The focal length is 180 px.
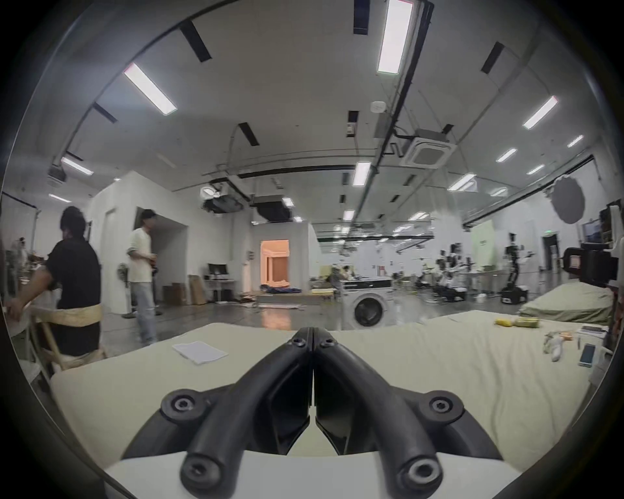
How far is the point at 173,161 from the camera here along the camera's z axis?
5.54 meters

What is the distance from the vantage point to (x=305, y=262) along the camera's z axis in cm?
704.8

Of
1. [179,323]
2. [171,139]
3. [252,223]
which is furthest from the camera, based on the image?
[252,223]

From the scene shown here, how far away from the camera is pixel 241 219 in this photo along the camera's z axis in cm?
676.5

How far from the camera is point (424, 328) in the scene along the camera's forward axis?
2.886ft

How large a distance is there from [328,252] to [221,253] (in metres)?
4.77

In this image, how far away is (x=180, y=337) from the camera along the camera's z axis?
72.5 centimetres

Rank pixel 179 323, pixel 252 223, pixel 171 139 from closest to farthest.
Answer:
1. pixel 179 323
2. pixel 171 139
3. pixel 252 223

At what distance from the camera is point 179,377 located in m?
0.38

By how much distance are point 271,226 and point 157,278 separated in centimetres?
477.4

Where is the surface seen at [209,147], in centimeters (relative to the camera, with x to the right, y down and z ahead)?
(-370.9, -369.7, 526.7)

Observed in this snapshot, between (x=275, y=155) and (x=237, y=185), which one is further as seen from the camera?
(x=275, y=155)

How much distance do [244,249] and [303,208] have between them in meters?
4.38

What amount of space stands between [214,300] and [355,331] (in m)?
5.70

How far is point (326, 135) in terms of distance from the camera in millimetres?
5243

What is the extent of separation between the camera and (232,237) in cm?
665.7

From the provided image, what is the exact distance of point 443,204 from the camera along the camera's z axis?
20.395ft

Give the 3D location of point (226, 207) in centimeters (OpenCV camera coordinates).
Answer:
(-315.1, -153.9, 613.6)

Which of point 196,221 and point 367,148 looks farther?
point 367,148

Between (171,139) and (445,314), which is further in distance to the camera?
(171,139)

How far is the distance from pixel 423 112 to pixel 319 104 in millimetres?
3048

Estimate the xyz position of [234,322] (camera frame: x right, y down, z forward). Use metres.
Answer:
(-1.543, 1.429, 3.243)

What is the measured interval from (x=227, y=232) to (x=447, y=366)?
24.569ft
